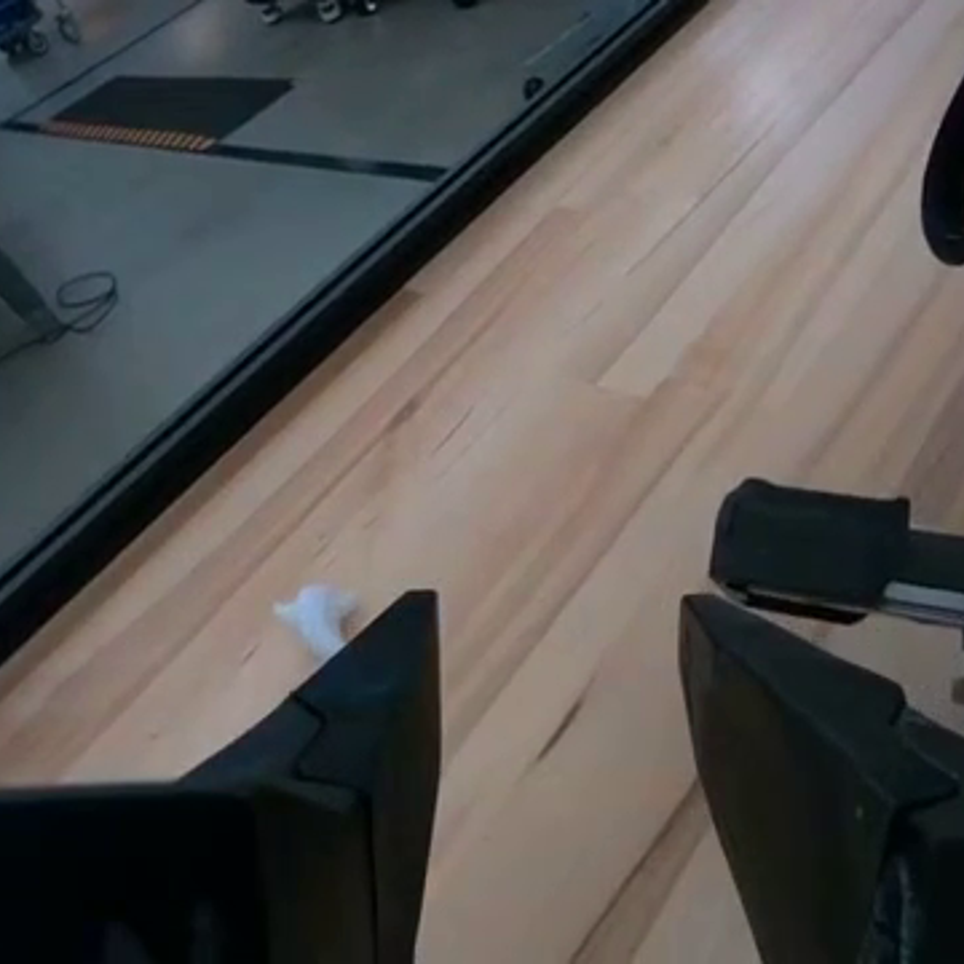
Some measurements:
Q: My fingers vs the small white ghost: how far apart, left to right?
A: left 77 mm
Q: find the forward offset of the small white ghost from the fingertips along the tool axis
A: approx. 161 mm
